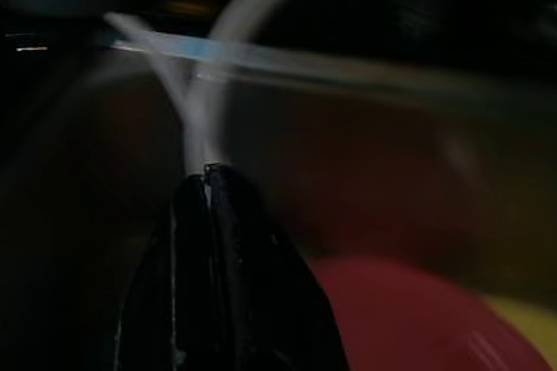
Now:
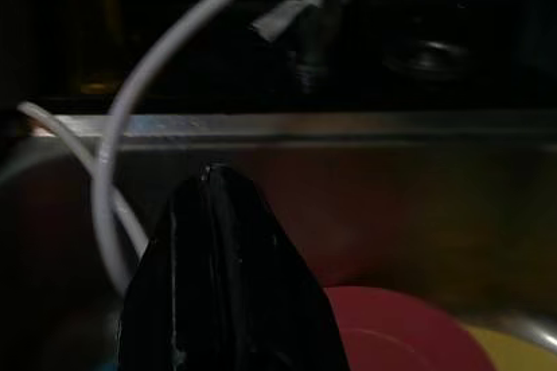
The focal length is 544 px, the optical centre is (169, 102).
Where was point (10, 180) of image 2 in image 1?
[92, 88]
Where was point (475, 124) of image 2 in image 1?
out of view
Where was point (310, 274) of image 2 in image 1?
on the gripper
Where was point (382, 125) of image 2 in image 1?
[486, 92]
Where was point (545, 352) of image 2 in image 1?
out of view
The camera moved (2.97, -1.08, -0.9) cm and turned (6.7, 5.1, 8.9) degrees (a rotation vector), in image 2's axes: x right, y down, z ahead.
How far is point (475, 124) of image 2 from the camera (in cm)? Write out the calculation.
Same point in image 1: out of view, so can't triangulate
Depth by eye: about 42.7 cm
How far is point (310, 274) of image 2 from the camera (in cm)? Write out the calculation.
Same point in image 1: it moves with the camera, so can't triangulate
Depth by eye: about 8.1 cm
